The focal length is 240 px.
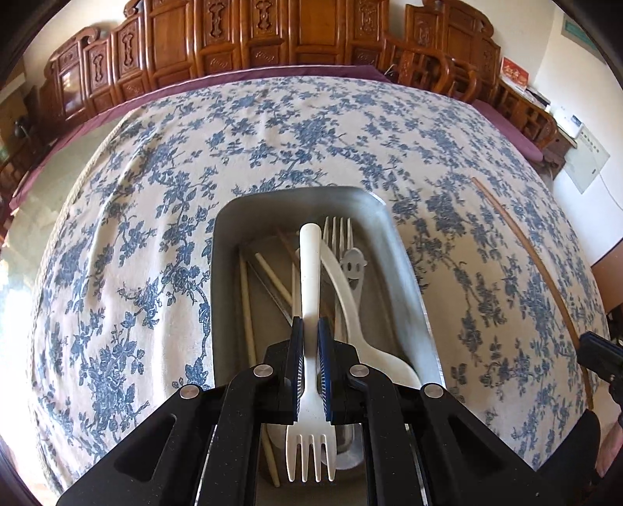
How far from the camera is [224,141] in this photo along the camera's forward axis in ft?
0.944

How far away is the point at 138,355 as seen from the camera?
0.496ft

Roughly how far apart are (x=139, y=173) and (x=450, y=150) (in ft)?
1.588

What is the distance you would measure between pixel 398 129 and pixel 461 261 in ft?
0.822

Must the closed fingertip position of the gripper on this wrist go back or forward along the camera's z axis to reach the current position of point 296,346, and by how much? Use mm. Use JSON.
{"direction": "back", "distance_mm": 35}

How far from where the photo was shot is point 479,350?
0.551ft

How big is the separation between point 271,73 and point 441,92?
0.662 meters

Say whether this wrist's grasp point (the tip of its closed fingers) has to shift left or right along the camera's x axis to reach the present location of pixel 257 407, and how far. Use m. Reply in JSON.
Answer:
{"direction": "left", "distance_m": 0.017}

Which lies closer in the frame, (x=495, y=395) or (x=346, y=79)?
(x=495, y=395)

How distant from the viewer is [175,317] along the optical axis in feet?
0.559

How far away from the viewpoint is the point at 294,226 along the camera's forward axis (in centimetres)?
20.1

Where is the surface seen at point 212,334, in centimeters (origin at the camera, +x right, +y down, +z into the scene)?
(-5.2, 3.6, 11.5)

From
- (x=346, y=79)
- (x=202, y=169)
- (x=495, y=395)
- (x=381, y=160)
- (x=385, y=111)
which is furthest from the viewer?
(x=346, y=79)

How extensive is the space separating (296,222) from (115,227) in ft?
0.722

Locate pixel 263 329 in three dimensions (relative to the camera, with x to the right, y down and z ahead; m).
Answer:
(-0.036, 0.047, 0.170)

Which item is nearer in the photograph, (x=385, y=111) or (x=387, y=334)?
(x=387, y=334)

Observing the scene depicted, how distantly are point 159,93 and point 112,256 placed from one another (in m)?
1.046

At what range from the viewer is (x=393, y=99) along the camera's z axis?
406 millimetres

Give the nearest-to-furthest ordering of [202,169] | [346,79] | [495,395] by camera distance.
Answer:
[495,395]
[202,169]
[346,79]

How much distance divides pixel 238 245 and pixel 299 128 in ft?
0.723

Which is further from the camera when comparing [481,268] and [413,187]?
[413,187]

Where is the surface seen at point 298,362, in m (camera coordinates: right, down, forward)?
(-0.005, 0.037, 0.085)

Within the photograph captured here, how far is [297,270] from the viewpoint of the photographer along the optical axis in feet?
0.616

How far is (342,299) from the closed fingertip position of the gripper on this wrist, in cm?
3.7

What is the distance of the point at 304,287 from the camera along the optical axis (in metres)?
0.135

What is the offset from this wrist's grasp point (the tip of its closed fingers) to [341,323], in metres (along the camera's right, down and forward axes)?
(0.021, 0.006, 0.034)

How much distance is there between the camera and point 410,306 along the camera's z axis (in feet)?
0.467
